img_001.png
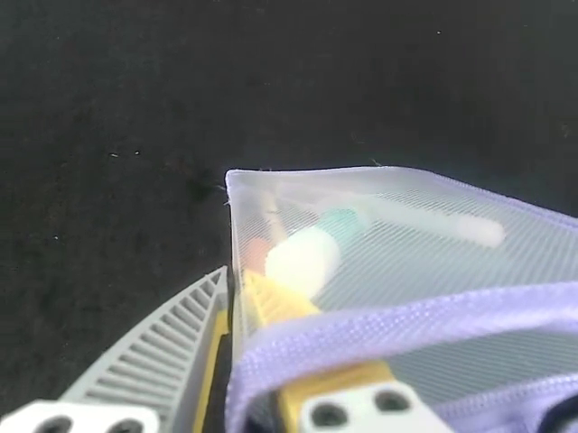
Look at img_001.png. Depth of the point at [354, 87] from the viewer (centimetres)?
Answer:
26.4
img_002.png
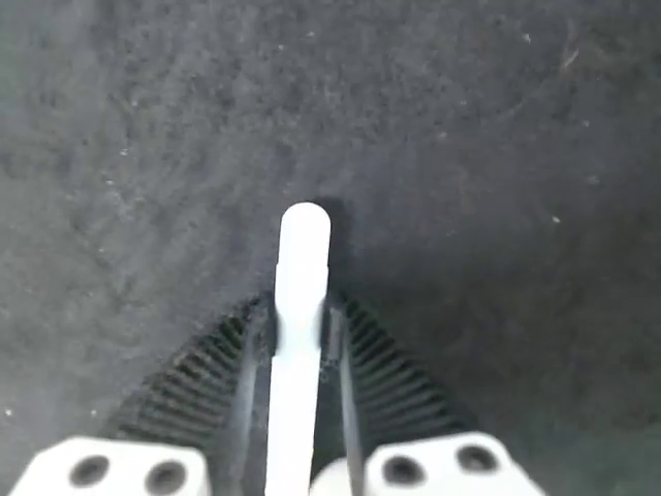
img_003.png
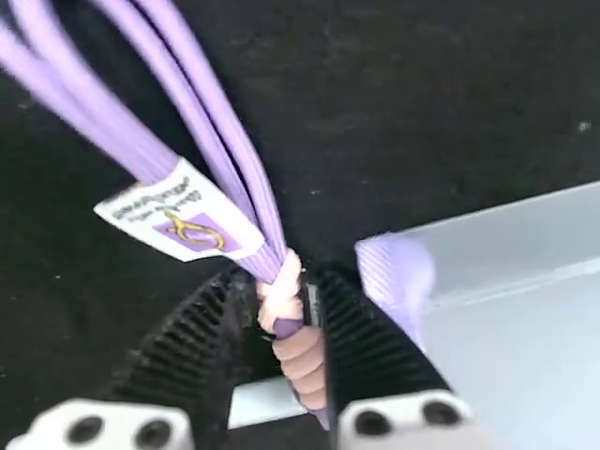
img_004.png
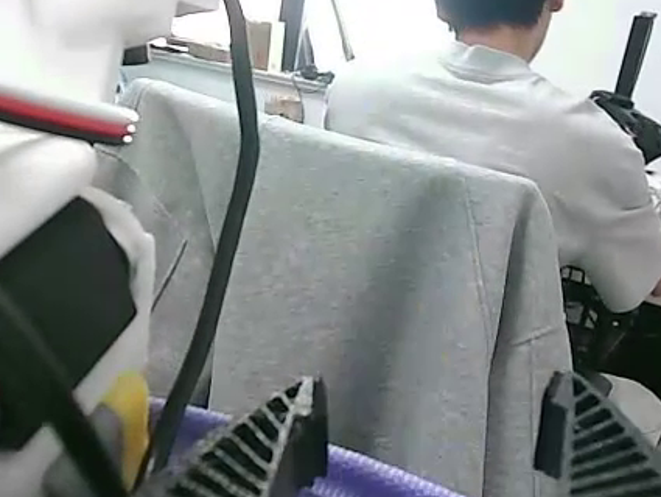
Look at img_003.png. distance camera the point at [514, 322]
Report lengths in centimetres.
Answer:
14.0
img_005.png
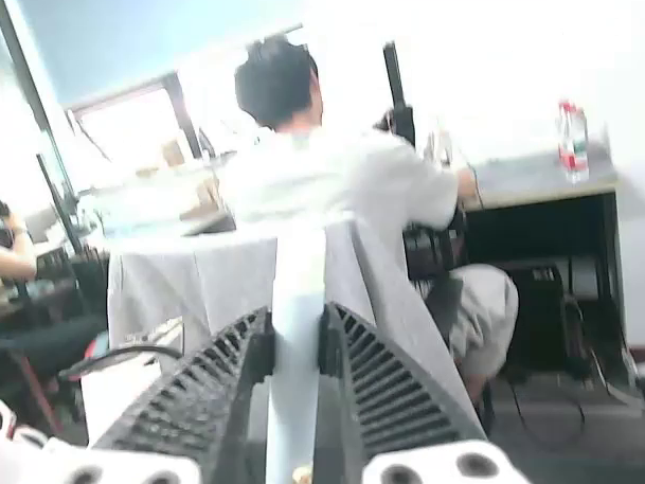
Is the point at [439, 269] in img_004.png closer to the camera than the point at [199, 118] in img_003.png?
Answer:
No
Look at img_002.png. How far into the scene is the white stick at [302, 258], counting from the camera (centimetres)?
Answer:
12.5
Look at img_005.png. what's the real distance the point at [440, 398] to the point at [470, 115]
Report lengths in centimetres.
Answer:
177.2
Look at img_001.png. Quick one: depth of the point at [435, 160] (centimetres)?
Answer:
27.3
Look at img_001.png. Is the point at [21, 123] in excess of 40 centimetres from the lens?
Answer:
No
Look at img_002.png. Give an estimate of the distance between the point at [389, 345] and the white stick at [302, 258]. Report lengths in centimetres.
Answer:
3.3
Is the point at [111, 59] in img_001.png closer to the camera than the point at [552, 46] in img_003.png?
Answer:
No
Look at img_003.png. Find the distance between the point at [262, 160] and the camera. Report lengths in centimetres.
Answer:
11.3
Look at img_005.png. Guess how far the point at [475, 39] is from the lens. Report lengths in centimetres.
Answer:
163.3
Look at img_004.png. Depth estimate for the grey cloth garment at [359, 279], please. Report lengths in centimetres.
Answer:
56.5
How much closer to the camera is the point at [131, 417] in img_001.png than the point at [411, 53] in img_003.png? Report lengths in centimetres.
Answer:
3.1
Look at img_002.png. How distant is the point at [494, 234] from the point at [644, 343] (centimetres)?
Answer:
5.4
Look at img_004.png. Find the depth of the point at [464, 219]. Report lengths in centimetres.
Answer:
54.8
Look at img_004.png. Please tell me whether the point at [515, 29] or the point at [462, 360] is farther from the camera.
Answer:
point at [515, 29]
